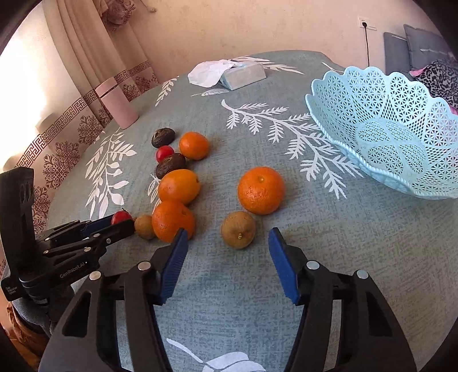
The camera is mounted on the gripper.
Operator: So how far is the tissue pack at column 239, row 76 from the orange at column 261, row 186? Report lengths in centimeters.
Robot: Around 29.8 cm.
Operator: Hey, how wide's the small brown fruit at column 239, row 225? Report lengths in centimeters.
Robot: Around 2.5 cm.
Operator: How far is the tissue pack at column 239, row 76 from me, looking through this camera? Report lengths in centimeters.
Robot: Around 31.7 cm.
